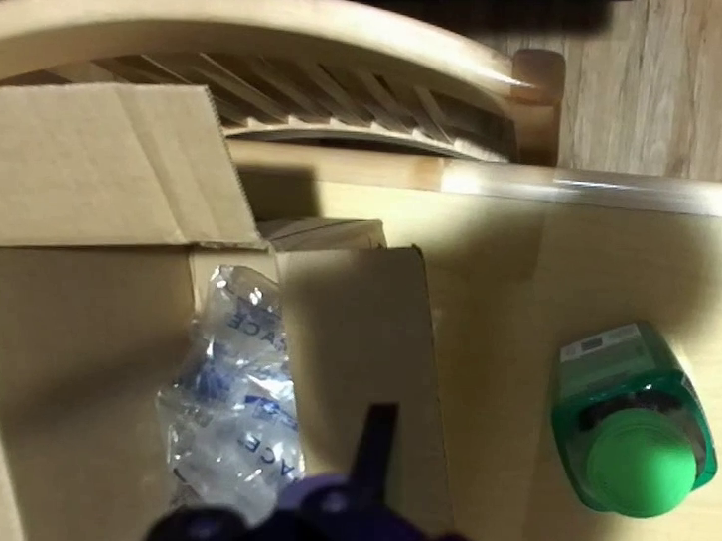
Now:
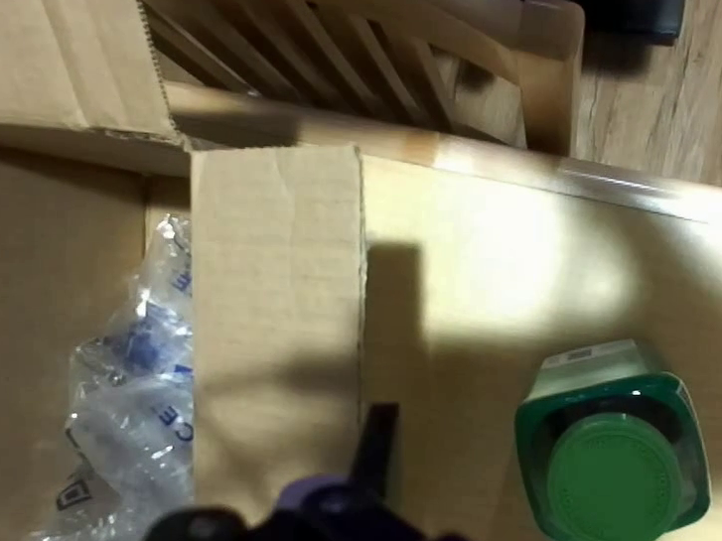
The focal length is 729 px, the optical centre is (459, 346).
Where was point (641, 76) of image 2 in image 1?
[605, 33]
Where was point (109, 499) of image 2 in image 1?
hidden
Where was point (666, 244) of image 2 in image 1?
[655, 237]
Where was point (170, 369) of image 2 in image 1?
[241, 400]
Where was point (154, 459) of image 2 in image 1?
[247, 482]
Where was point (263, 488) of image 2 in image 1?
hidden
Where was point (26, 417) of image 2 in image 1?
[130, 461]
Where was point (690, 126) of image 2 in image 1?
[658, 76]
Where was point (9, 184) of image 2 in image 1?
[88, 267]
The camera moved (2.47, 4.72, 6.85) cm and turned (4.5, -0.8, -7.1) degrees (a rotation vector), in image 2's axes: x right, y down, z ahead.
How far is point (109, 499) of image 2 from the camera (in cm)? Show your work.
In image 1: hidden, so can't triangulate
Estimated depth ≈ 43.5 cm
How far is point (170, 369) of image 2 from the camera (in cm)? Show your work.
In image 1: (241, 400)
Lens distortion: small
With the camera's turn undone = (241, 400) rotated by (-4.5, 0.8, 7.1) degrees = (242, 431)
Disparity in x = 242 - 170 = 72 px
Pixels from centre = 242 - 459 = -217 px
Depth = (focal length * move right - pixels from centre * move ahead) / disparity = (729 * 2.47 - (-217) * 6.85) / 72 = (1800.63 - (-1486.45)) / 72 = 3287.08 / 72 = 45.7 cm
